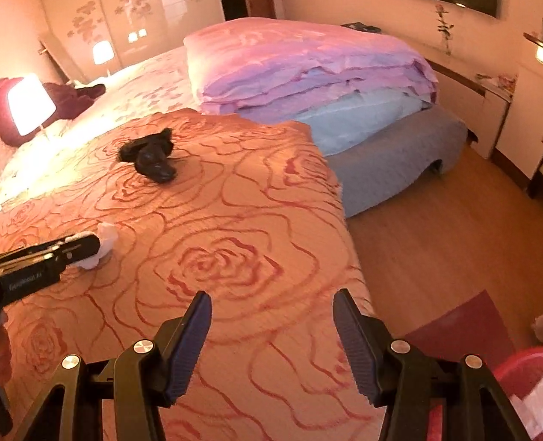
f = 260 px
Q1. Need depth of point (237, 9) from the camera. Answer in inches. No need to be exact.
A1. 106 inches

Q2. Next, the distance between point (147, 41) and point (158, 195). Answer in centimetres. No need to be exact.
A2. 365 centimetres

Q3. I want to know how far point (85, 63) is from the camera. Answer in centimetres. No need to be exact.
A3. 233 centimetres

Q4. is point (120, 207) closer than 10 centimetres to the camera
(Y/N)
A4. N

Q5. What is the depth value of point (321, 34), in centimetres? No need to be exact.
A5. 79 centimetres

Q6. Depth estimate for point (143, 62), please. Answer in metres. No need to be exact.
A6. 1.75 metres

